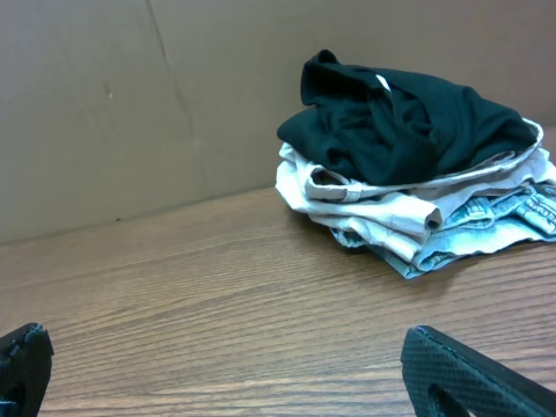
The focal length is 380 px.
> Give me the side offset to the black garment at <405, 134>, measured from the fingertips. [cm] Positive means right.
+16.2
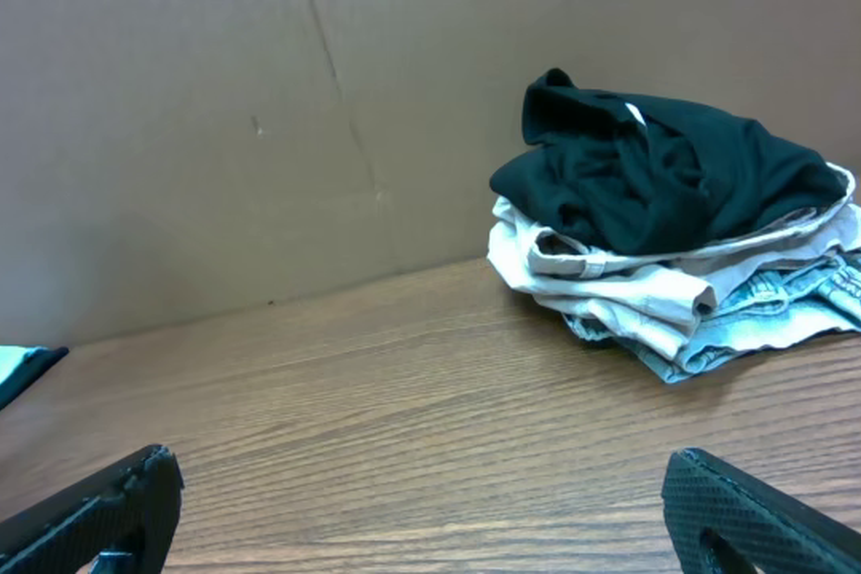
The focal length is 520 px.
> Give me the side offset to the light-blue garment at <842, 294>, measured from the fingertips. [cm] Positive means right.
+28.2
